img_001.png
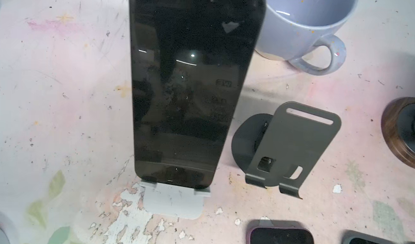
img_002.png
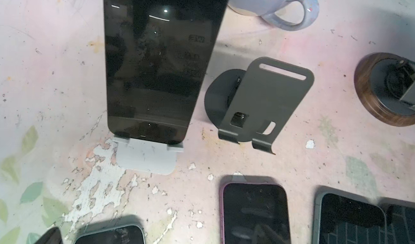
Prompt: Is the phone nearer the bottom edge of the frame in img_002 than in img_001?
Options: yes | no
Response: no

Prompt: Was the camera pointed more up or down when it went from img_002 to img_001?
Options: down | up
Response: up

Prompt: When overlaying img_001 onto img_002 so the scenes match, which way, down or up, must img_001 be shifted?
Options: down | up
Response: up

